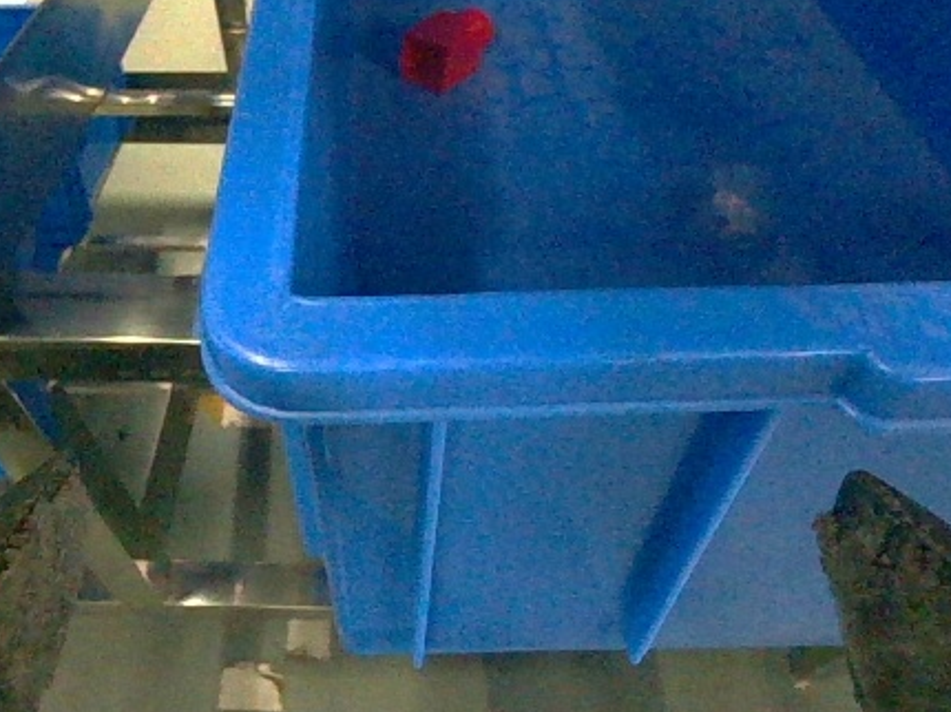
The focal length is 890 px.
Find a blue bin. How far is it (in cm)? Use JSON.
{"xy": [538, 334], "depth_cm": 15.9}
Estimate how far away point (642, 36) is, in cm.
57.5
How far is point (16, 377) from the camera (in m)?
0.425
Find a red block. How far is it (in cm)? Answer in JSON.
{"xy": [443, 47], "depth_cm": 51.8}
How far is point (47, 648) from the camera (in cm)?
8.9
